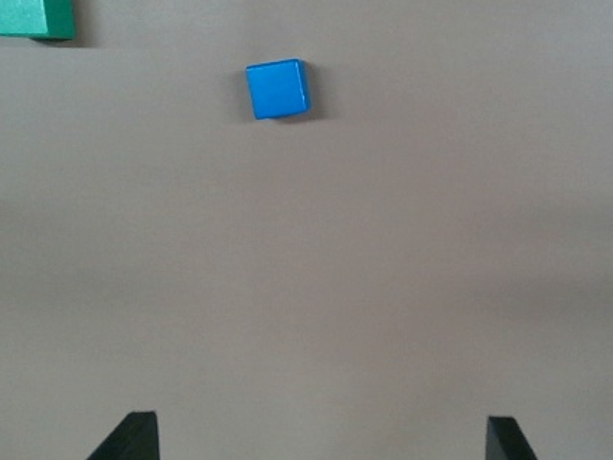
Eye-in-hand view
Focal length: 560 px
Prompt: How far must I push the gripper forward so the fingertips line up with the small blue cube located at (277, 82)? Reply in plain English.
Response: 15 in or so.

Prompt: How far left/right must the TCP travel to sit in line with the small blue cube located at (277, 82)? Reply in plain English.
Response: About 3 in left.

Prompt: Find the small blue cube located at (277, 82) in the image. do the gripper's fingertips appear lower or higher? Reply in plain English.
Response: The gripper's fingertips are lower in the image.

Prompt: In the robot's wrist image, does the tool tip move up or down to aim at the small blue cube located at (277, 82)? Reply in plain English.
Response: Needs to go up.

